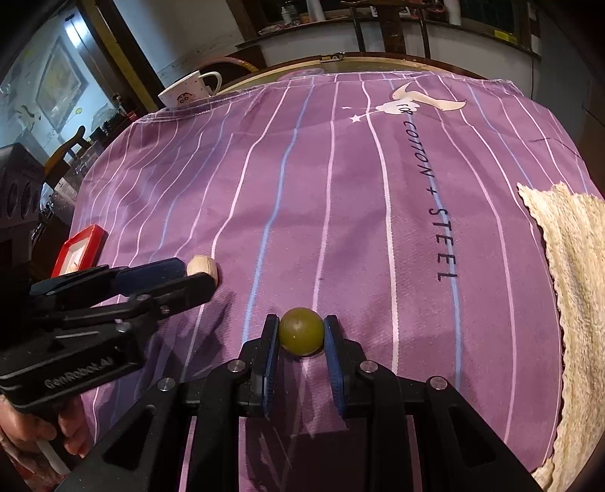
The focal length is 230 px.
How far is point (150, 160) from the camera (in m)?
0.345
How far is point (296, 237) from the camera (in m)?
0.164
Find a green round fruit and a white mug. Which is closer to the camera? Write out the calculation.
Green round fruit: at (301, 325), depth ≈ 10.9 cm
White mug: at (188, 89), depth ≈ 32.6 cm
Compare the depths: 10.9 < 32.6
Closer: green round fruit
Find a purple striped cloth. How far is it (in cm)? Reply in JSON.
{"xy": [364, 198], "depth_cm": 16.0}
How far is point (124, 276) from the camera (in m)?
0.125
